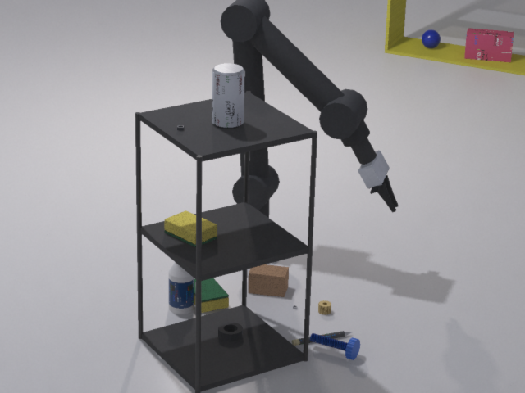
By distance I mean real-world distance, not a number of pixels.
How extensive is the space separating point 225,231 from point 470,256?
2.669ft

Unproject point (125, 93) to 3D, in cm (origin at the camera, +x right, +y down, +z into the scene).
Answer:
(-44.3, -33.2, 473.0)

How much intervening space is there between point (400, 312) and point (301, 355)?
1.090ft

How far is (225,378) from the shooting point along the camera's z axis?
314.1 centimetres

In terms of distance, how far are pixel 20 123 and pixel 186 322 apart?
1357 millimetres

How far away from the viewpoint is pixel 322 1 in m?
5.702

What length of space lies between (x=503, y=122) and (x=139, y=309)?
1.723m

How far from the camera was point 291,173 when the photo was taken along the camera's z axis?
164.35 inches

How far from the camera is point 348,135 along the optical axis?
3.417m

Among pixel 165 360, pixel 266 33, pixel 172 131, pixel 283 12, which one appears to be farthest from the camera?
pixel 283 12

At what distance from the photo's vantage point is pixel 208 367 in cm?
318.2

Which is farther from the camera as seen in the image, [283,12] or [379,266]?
[283,12]

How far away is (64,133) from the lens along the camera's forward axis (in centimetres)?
441.5

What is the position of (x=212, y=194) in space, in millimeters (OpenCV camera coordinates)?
(-136, -6, 4035)

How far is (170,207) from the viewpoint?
12.963 feet

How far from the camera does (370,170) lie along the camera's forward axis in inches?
136.51

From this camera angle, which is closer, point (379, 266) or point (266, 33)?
point (266, 33)
